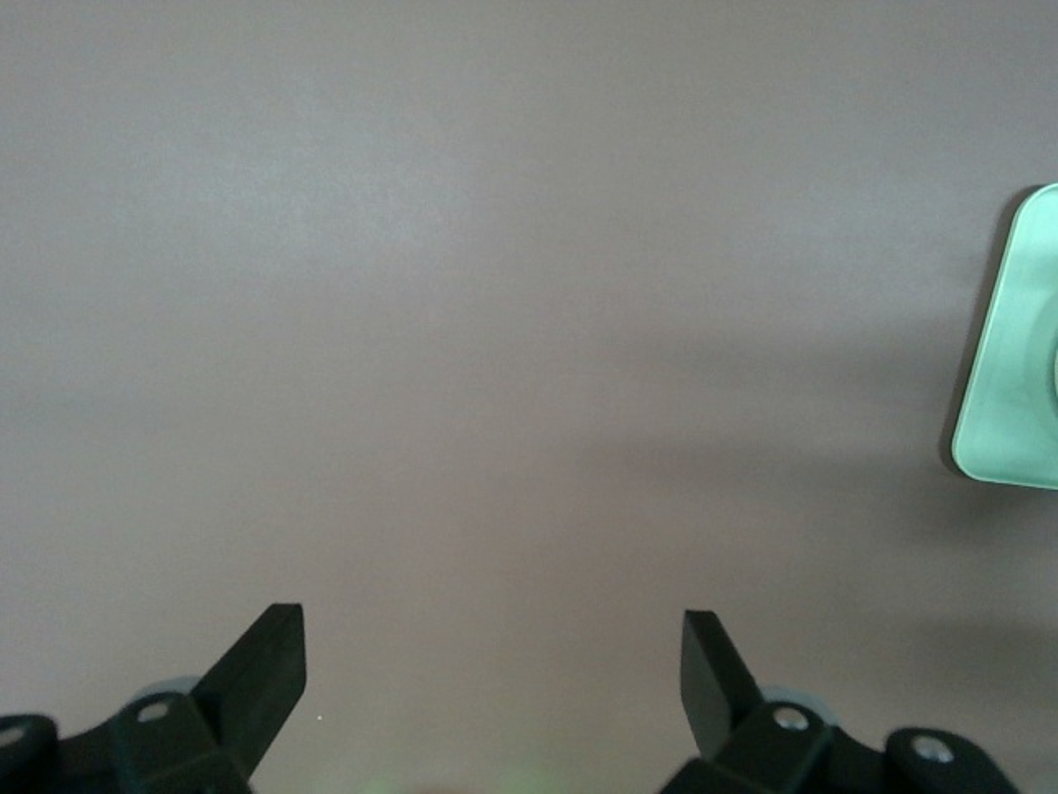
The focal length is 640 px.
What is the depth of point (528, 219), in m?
0.555
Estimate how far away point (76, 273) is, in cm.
56.2
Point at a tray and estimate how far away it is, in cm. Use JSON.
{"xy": [1009, 366], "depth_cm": 57.7}
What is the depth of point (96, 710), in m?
0.650
